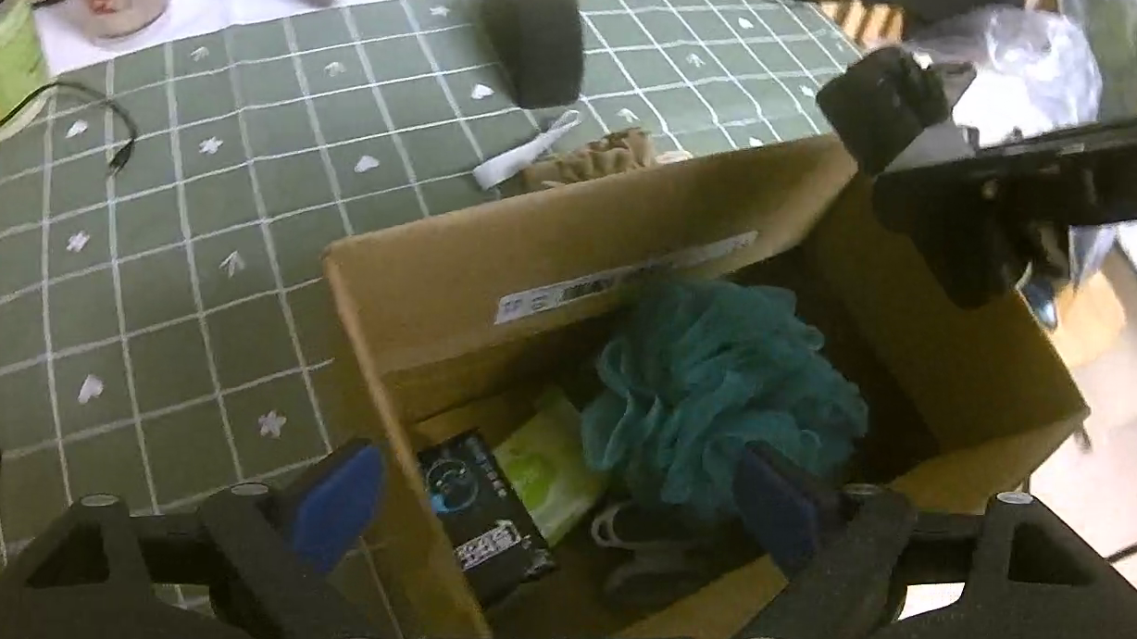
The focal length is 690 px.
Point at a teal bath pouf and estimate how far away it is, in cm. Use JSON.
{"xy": [714, 382], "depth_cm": 26.0}
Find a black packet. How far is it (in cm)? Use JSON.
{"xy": [487, 525], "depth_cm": 26.5}
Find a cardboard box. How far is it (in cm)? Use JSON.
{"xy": [418, 344], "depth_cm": 25.1}
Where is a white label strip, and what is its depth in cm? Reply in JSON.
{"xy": [630, 275], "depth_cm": 28.1}
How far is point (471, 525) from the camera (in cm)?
26.4
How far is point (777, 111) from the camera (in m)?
0.541
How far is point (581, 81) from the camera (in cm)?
50.2
